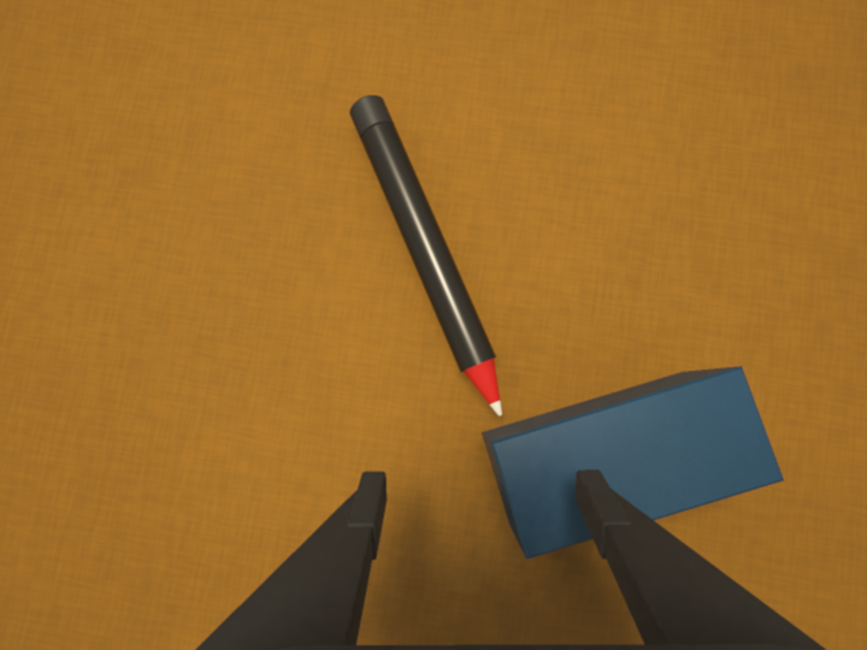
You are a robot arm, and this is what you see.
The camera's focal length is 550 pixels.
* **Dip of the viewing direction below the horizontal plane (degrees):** 83
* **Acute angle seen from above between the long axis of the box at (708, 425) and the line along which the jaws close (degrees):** 16
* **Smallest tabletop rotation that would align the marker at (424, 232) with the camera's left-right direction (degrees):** 67
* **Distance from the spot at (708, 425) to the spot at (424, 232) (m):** 0.12
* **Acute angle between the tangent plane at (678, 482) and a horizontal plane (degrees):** 0
